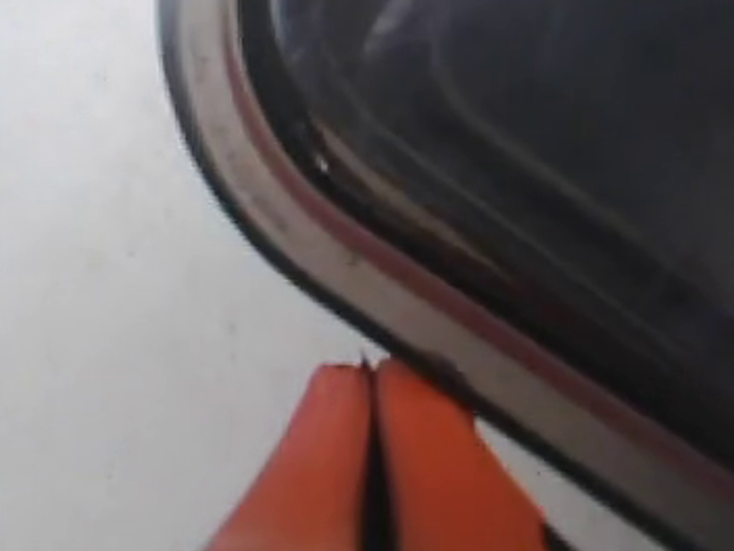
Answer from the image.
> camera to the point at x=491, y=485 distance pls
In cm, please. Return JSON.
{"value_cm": 9.0}
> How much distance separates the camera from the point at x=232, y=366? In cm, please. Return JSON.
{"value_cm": 19.5}
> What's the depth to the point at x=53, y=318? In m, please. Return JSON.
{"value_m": 0.204}
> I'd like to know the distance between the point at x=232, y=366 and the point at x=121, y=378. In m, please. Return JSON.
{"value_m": 0.022}
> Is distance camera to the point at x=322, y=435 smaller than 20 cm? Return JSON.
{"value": true}
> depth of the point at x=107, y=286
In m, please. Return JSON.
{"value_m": 0.201}
